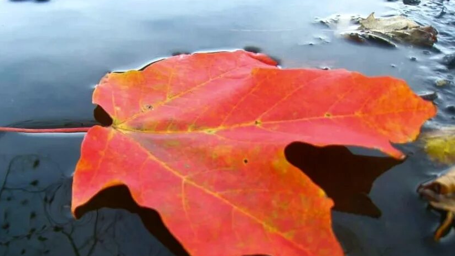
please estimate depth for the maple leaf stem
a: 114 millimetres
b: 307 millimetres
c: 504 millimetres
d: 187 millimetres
d: 187 millimetres
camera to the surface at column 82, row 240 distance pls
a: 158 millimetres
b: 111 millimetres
a: 158 millimetres
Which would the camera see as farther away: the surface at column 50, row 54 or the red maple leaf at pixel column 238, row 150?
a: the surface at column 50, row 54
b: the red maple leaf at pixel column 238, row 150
a: the surface at column 50, row 54
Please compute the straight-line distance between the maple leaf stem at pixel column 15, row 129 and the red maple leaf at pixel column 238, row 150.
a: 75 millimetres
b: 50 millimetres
a: 75 millimetres
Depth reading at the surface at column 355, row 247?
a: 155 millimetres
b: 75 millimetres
a: 155 millimetres
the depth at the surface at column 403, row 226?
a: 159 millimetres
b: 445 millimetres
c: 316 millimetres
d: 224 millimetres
a: 159 millimetres
